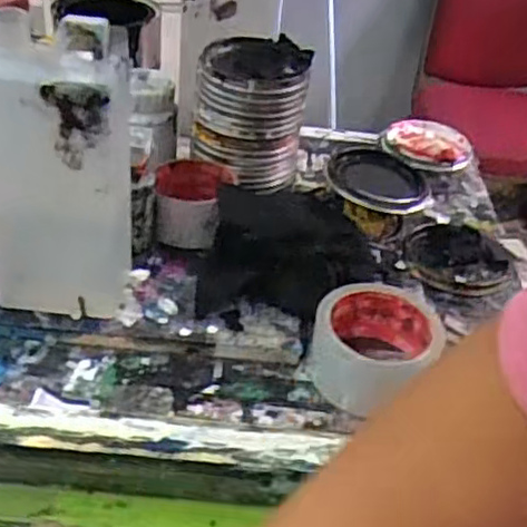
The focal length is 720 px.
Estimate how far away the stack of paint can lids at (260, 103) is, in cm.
69.5
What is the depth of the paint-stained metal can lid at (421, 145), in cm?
85.3
